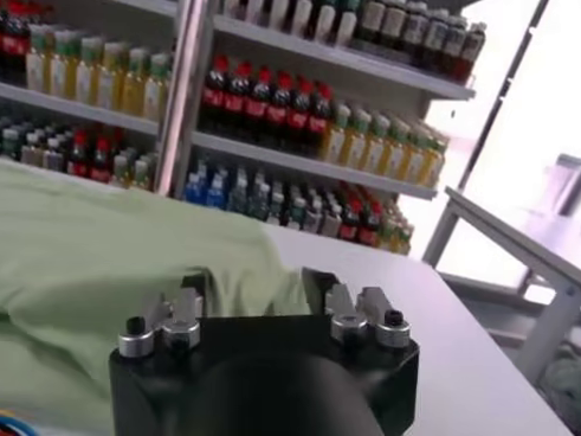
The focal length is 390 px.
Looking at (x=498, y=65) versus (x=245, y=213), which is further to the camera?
(x=498, y=65)

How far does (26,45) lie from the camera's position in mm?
1147

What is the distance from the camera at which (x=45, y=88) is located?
118.4cm

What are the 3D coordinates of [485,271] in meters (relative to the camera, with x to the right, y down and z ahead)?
(1.109, 0.308, 2.298)

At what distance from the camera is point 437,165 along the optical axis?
1399mm

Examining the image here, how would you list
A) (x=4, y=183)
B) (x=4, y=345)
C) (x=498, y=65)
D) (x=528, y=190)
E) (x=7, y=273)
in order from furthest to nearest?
(x=528, y=190) → (x=498, y=65) → (x=4, y=183) → (x=7, y=273) → (x=4, y=345)

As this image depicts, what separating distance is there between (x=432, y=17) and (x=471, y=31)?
0.135 meters

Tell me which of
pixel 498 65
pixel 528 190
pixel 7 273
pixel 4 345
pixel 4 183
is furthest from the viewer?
pixel 528 190

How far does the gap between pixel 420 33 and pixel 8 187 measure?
1.249 meters

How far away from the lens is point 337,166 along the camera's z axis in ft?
4.410

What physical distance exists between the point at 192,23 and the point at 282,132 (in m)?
0.432

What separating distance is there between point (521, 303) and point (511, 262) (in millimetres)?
280

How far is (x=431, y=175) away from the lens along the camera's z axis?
1.413 meters

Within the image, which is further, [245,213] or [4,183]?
[245,213]

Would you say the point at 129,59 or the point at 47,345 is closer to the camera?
the point at 47,345

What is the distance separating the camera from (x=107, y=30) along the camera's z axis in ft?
4.667

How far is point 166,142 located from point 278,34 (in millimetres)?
480

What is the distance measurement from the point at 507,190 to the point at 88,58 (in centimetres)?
201.3

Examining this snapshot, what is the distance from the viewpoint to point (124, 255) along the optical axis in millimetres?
373

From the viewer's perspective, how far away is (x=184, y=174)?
4.317 feet

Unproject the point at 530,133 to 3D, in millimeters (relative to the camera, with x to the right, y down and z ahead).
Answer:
(1177, -415, 1999)

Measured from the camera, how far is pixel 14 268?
30.2 cm

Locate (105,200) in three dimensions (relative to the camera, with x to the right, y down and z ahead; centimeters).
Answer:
(-22.3, -2.1, 46.0)
